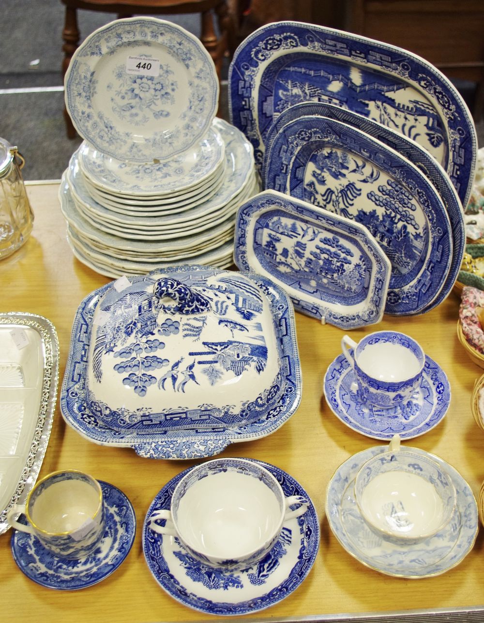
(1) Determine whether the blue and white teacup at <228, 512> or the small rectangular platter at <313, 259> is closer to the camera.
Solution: blue and white teacup
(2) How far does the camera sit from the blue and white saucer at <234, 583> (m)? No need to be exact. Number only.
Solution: 0.98
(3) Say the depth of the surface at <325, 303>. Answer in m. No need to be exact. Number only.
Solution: 1.24
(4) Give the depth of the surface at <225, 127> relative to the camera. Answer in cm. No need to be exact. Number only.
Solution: 136
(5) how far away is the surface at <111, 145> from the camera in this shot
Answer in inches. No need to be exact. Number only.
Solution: 51
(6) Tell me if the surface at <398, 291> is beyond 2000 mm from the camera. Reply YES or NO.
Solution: NO.
